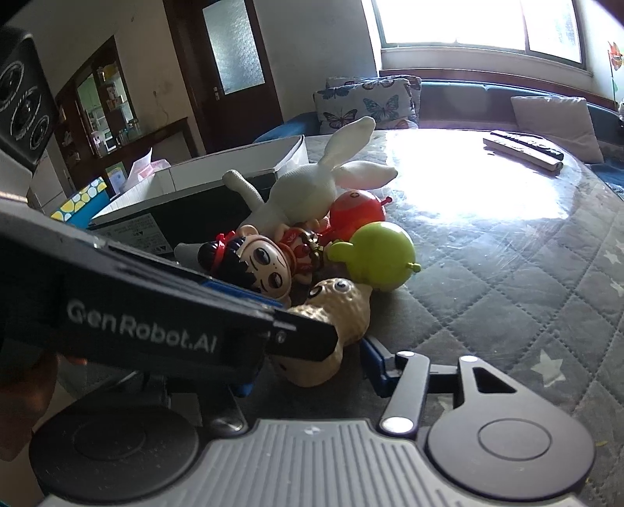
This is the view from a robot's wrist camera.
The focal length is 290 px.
At what distance from the camera does the surface at 517,66 appear? No need to be exact.
About 1.5 m
Point to a peanut.
335,312
Which sits closer to the camera, the surface at 401,423 or the surface at 239,32, in this frame?
The surface at 401,423
